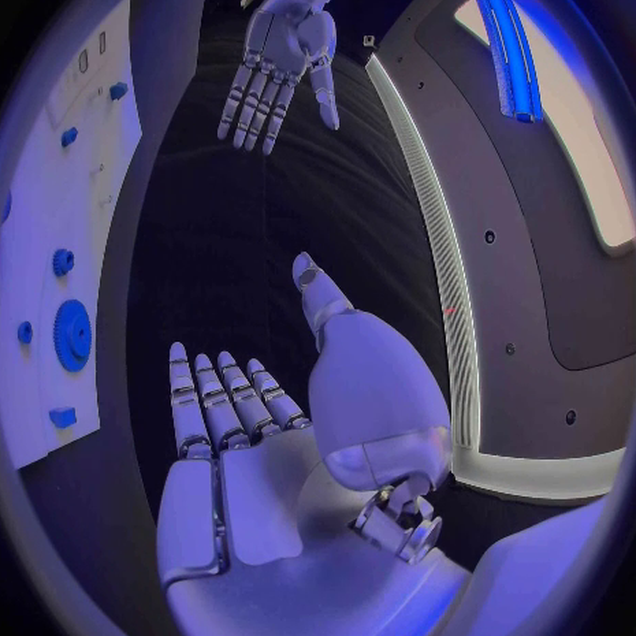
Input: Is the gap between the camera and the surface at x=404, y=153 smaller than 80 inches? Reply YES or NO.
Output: YES.
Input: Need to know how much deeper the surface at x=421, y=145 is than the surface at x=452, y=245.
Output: 7.4 inches.
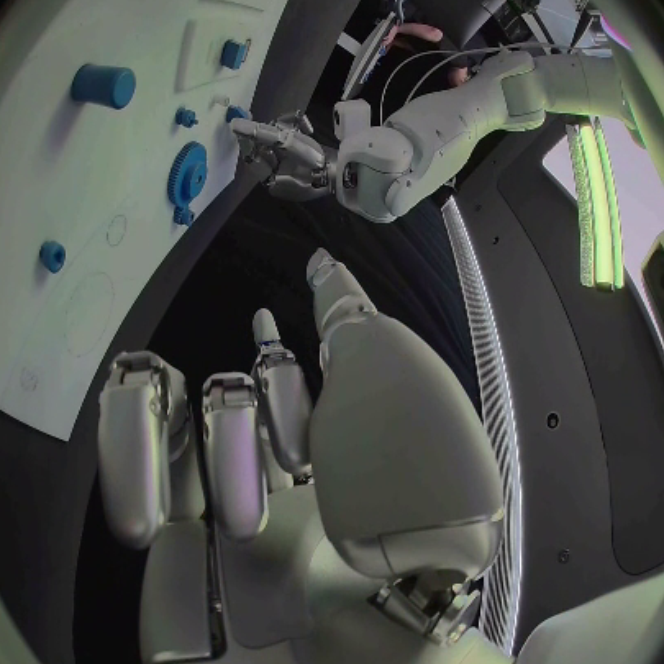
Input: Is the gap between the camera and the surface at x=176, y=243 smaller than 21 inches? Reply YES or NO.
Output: YES.
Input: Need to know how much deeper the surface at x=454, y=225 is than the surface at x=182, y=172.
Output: 91.3 inches.
